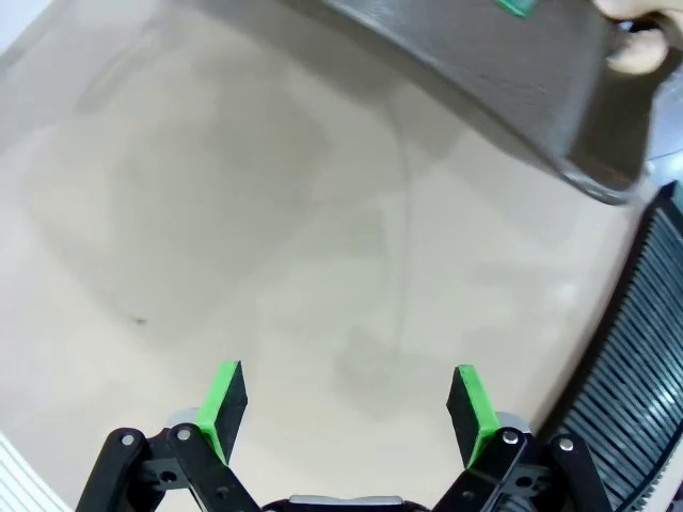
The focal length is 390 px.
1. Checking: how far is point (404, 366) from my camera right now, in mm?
266 millimetres
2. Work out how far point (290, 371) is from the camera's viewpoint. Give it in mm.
258 millimetres
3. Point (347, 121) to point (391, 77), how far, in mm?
62 millimetres
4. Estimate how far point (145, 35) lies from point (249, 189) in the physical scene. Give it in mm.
201 millimetres
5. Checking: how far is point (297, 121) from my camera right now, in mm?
287 millimetres
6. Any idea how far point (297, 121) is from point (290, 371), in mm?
189 millimetres
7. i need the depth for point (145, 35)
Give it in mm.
285 millimetres
